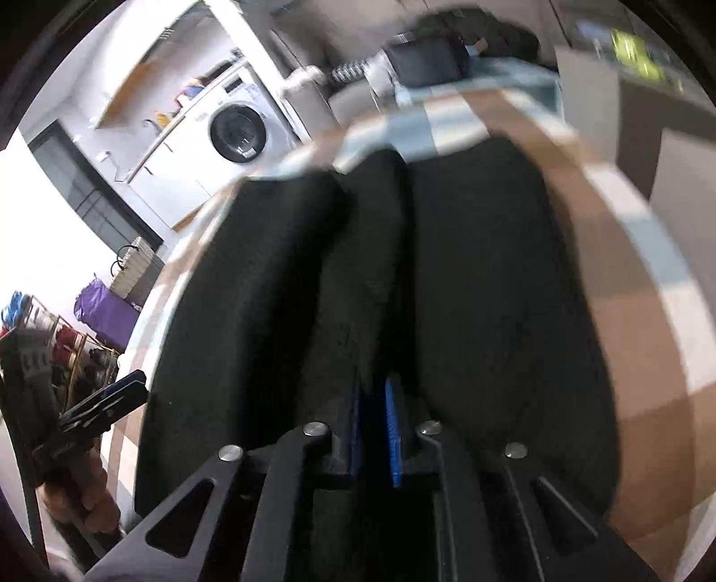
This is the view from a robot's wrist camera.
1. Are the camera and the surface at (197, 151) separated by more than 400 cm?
No.
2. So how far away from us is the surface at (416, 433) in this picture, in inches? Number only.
3.1
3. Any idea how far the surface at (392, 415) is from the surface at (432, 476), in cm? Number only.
2.9
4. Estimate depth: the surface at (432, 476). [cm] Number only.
6.2
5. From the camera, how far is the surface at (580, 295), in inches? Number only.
4.2
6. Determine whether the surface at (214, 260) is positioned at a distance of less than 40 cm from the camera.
Yes.
